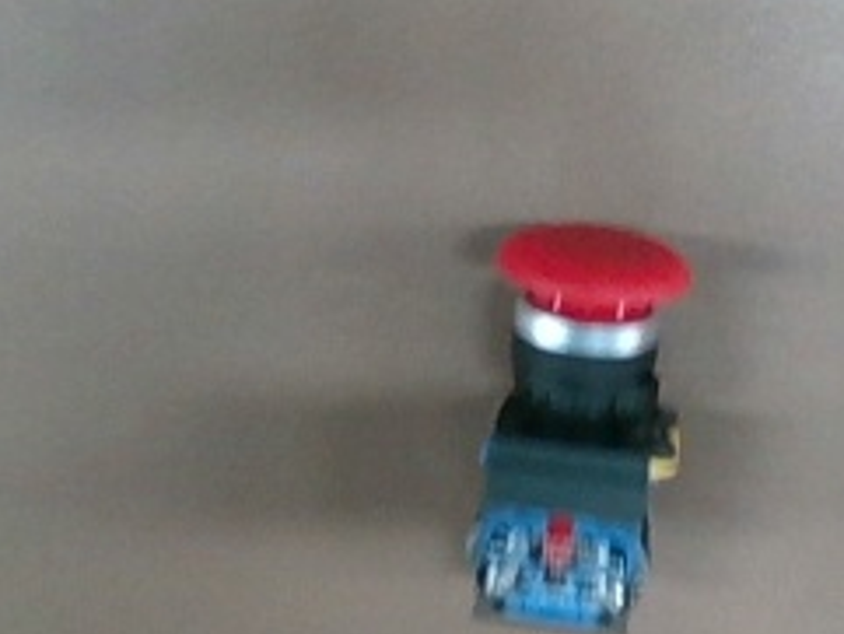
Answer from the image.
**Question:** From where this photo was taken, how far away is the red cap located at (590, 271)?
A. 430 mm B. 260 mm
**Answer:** B

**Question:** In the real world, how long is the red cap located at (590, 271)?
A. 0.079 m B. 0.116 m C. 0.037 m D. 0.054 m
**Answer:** C

